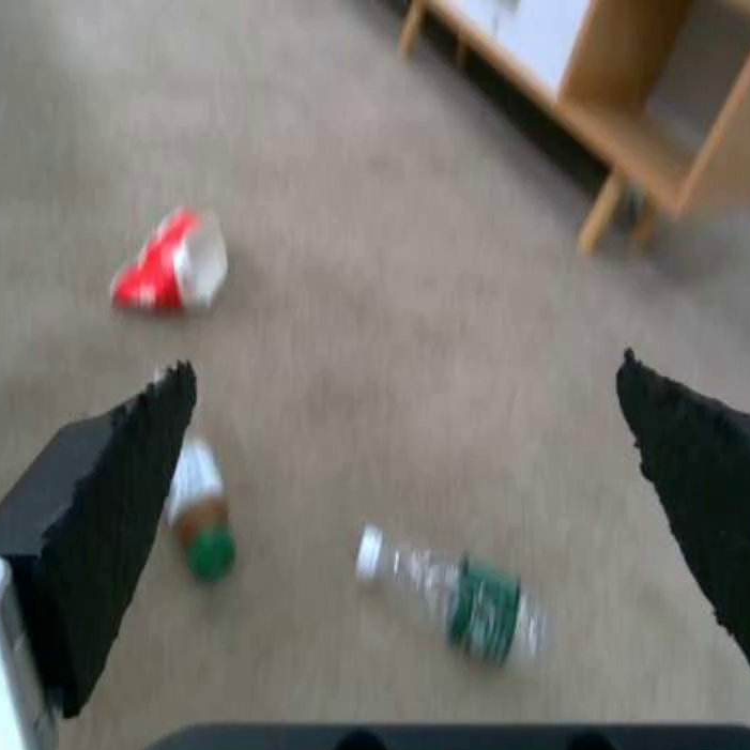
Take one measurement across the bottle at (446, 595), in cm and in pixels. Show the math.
True size ≈ 20.2 cm
Edge pixels: (357, 555), (543, 639)
Size in pixels = √((543 − 357)² + (639 − 555)²) = 204 px
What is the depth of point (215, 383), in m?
0.600
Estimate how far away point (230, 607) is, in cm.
45.8
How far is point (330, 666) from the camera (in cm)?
45.1
